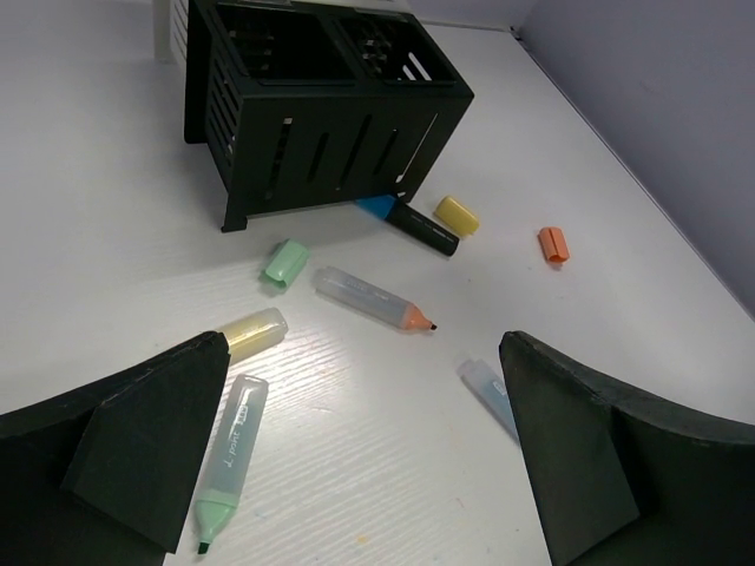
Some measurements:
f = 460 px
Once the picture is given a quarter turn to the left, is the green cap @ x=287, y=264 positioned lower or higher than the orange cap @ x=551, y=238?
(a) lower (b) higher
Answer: a
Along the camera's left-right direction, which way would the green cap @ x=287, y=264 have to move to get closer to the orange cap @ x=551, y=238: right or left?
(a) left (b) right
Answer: b
